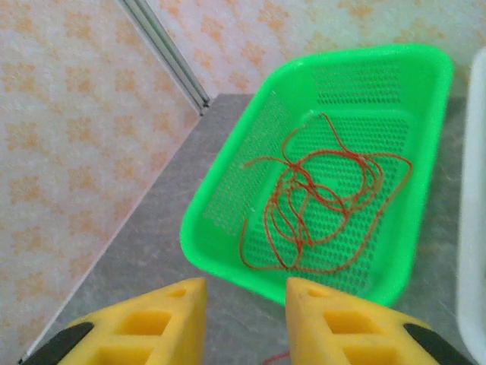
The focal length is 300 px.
The white basket at 471,262 is on the left or the right of the end effector? Answer: right
What's the forward offset of the white basket at 471,262 from the fingertips along the tool axis? (in mm) Answer: 103
